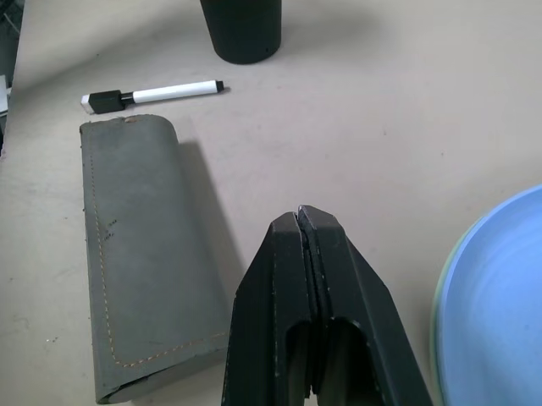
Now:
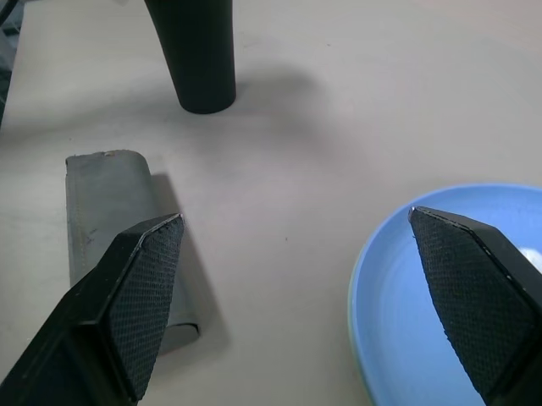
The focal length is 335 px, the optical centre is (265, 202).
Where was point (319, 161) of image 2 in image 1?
[386, 131]
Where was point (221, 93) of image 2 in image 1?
[263, 38]
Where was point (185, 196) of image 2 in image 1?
[220, 172]
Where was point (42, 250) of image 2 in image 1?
[60, 233]
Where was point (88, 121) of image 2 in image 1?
[108, 72]
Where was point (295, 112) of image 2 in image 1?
[354, 63]
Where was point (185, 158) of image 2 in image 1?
[219, 122]
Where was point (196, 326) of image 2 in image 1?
hidden
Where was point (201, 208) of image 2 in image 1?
[240, 188]
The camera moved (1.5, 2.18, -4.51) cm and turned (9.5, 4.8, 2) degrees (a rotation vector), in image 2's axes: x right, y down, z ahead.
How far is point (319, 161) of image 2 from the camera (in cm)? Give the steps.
Same point in image 1: (386, 131)
Lens distortion: small
Corrected for the turn = (386, 131) rotated by (-9.5, -4.8, -2) degrees = (351, 185)
Parallax in x = 351 - 319 = 32 px
Pixels from centre = 351 - 265 = 86 px
Depth = (focal length * move right - pixels from centre * move ahead) / parallax = (335 * 1.5 - 86 * (-4.51)) / 32 = (502.5 - (-387.86)) / 32 = 890.36 / 32 = 27.8 cm
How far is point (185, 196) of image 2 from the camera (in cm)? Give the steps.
Same point in image 1: (220, 172)
Lens distortion: small
Corrected for the turn = (220, 172) rotated by (-9.5, -4.8, -2) degrees = (191, 230)
Parallax in y = 230 - 196 = 34 px
Pixels from centre = 230 - 202 = 28 px
Depth = (focal length * move down - pixels from centre * move ahead) / parallax = (335 * 2.18 - 28 * (-4.51)) / 34 = (730.3 - (-126.28)) / 34 = 856.58 / 34 = 25.2 cm
